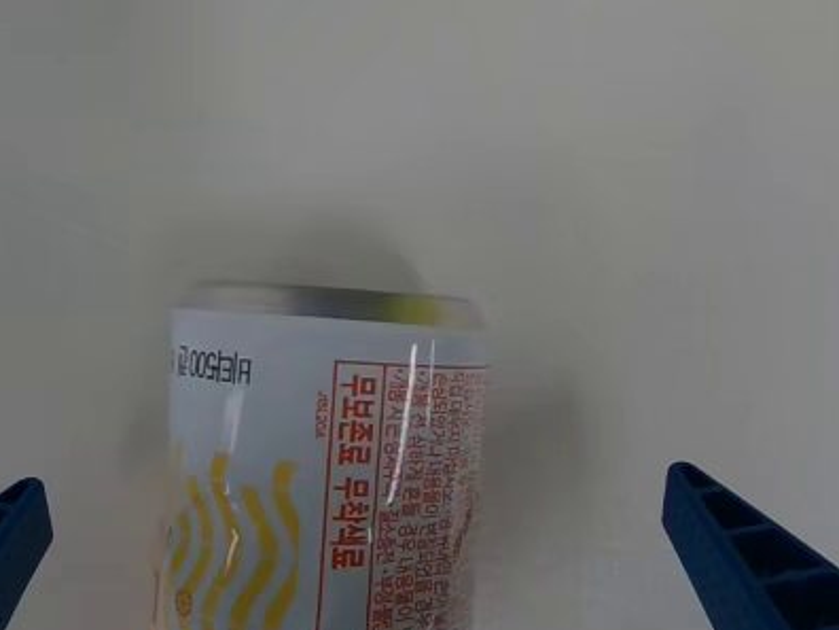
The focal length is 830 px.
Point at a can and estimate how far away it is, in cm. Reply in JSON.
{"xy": [312, 595], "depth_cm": 11.1}
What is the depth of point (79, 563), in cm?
15.3
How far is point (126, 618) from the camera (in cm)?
15.4
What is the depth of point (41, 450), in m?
0.15
